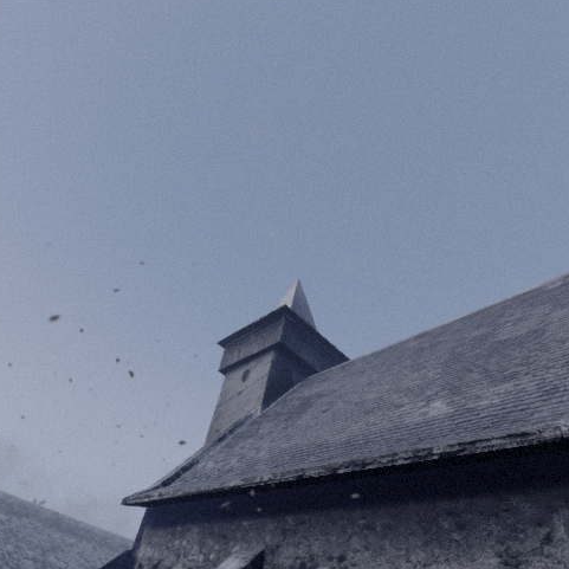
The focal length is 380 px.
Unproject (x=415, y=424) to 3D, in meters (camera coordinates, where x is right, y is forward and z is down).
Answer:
(1.98, 5.91, 2.19)

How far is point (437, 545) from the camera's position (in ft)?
14.1

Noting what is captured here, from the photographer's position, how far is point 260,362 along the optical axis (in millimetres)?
14742

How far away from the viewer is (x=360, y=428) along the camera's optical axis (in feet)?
22.4

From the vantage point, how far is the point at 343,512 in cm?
534

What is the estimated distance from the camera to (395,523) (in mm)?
4766

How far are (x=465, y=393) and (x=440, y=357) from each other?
8.51 feet

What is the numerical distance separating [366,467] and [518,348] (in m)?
3.80

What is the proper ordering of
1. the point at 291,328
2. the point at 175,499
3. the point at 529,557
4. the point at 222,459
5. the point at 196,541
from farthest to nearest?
the point at 291,328 > the point at 222,459 > the point at 175,499 > the point at 196,541 > the point at 529,557

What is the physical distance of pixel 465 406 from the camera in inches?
224

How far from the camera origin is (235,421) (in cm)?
1243

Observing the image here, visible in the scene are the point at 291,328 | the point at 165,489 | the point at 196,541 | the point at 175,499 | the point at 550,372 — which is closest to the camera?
the point at 550,372

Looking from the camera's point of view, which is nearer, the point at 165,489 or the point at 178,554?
the point at 178,554

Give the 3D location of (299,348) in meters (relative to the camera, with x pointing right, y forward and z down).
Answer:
(0.55, 15.18, 2.68)

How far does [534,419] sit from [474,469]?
0.87m

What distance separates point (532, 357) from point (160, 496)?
24.9ft

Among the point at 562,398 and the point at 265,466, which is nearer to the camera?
the point at 562,398

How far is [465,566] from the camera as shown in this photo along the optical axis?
4.01 m

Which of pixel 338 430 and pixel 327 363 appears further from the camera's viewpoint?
pixel 327 363

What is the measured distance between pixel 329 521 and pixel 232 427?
6859 millimetres

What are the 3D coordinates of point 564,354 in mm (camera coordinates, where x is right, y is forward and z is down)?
(4001, 5834, 1061)

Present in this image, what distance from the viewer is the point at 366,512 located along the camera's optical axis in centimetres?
512

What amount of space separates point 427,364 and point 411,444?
12.3 ft
